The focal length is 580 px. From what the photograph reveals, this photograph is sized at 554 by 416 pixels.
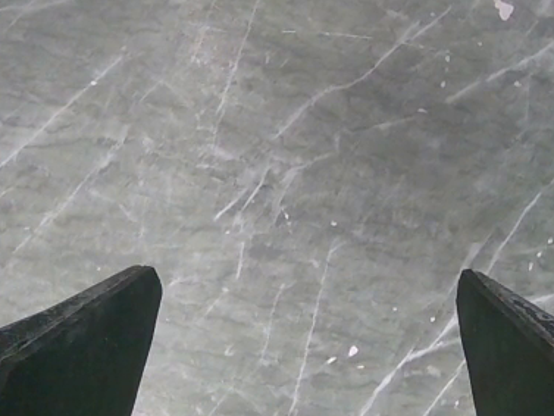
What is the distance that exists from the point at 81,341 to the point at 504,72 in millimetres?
302

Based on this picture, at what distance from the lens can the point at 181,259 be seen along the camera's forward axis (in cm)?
31.8

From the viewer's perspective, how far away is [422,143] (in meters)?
0.329

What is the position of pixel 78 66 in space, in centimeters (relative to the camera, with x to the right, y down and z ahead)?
(-10.7, -7.7, 32.3)

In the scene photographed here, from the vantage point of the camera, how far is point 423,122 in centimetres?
33.0

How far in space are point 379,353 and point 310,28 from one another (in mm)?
189

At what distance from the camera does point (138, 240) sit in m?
0.318

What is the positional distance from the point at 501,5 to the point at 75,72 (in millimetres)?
250

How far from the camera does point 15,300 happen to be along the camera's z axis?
31.3 cm

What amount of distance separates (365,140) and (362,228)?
50 millimetres

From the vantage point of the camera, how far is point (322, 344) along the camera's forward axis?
0.318 meters

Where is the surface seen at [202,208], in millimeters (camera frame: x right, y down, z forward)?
(-40, 0, 320)

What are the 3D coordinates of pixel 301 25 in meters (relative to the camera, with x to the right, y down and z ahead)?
(0.015, -0.104, 0.330)

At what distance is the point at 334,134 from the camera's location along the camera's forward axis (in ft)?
1.072

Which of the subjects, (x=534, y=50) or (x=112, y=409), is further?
(x=534, y=50)

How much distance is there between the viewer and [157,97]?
1.061 ft

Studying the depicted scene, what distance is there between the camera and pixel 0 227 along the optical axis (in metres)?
0.315

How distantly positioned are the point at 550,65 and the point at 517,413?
0.928ft

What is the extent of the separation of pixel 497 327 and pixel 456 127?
223 mm

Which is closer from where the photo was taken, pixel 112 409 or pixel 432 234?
pixel 112 409
